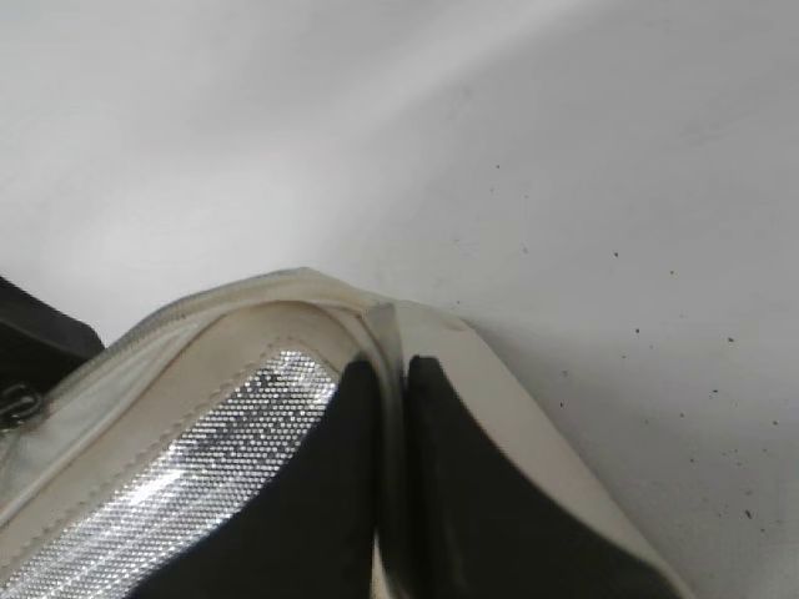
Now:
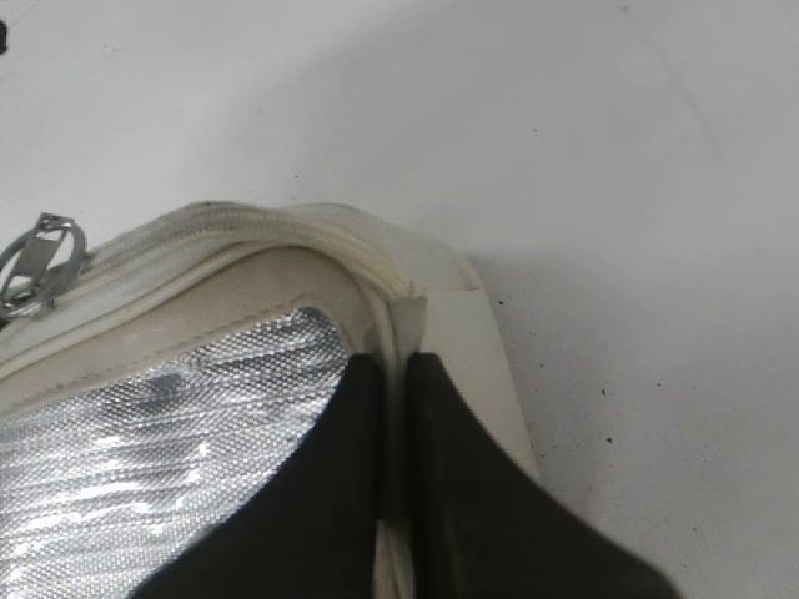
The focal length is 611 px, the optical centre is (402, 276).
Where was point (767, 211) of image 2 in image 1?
out of view
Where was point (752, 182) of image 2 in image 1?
out of view
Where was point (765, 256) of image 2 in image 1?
out of view
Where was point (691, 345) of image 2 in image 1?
out of view
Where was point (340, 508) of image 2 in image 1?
on the gripper
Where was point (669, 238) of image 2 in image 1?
out of view
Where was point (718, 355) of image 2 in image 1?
out of view
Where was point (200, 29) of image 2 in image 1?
out of view
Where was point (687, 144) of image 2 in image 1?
out of view
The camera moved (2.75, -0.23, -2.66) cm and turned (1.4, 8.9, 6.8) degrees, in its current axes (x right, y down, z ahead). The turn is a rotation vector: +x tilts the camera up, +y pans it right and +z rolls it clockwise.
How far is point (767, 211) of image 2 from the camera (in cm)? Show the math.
Same point in image 1: out of view, so can't triangulate
Depth: about 24.5 cm
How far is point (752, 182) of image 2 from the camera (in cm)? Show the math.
Same point in image 1: out of view, so can't triangulate
Depth: about 24.7 cm
